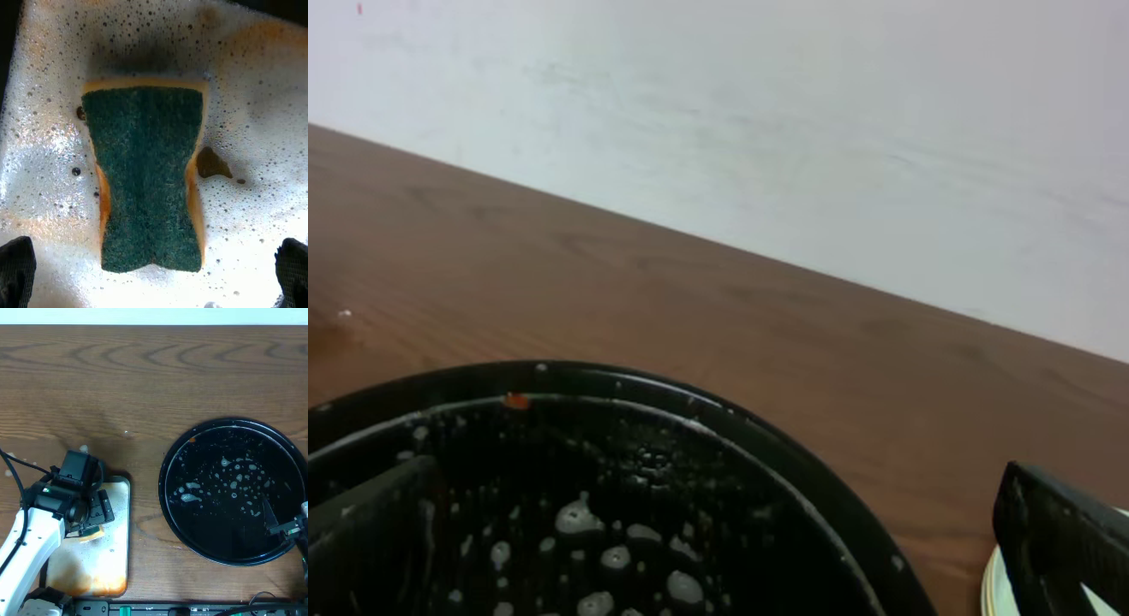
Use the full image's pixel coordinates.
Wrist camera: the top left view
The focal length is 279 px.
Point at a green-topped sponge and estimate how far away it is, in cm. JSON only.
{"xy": [146, 179], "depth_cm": 12.2}
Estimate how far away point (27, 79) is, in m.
0.135
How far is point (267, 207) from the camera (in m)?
0.155
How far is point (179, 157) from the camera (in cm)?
12.0
